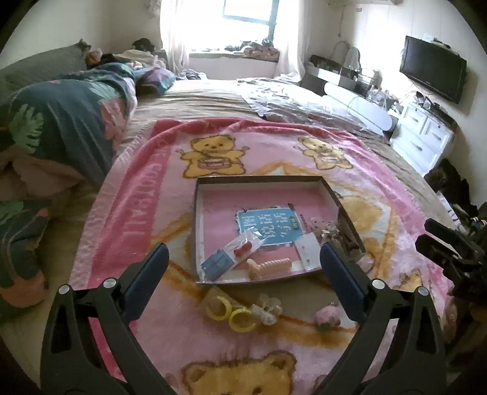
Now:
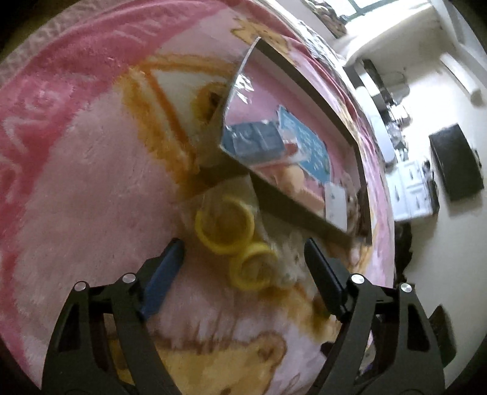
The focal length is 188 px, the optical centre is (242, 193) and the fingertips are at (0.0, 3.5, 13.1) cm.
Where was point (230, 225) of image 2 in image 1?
[220, 307]
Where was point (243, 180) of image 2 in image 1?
[214, 289]
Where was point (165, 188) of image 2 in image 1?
[191, 302]
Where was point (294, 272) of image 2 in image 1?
[266, 315]
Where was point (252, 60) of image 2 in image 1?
[205, 193]
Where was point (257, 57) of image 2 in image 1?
[206, 188]
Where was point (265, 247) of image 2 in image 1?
[238, 311]
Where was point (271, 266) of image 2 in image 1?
[253, 316]
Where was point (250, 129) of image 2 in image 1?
[210, 261]
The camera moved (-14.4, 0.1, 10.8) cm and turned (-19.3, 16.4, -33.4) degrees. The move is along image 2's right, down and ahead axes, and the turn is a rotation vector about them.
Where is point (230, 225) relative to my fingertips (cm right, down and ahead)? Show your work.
Match in image 1: (220, 307)
Lens distortion: too large to triangulate
Depth ~ 11.6 cm
Right of the camera = (x - centre x) * depth / focal length = (230 - 242) * 11.6 / 188 = -0.7 cm
Down from the camera = (y - centre y) * depth / focal length = (225 - 193) * 11.6 / 188 = 2.0 cm
From the fingertips = (right, down, depth) - fingertips = (-0.7, 2.0, 11.6) - (0.0, 3.5, 13.1) = (-0.7, -1.5, -1.5) cm
Between the fingers? maybe
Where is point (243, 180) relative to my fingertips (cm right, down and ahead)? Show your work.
Match in image 1: (214, 289)
Lens distortion: too large to triangulate
Depth ~ 11.5 cm
Right of the camera = (x - centre x) * depth / focal length = (243 - 242) * 11.5 / 188 = 0.1 cm
Down from the camera = (y - centre y) * depth / focal length = (180 - 193) * 11.5 / 188 = -0.8 cm
From the fingertips = (right, down, depth) - fingertips = (0.1, -0.8, 11.5) - (0.0, 3.5, 13.1) = (0.1, -4.3, -1.6) cm
Between the fingers? no
